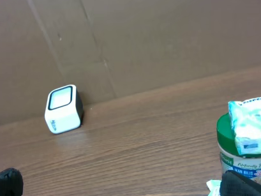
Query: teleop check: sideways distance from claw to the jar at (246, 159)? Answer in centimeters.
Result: 12.9 cm right, roughly.
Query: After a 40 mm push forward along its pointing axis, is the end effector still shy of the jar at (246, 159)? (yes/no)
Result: yes
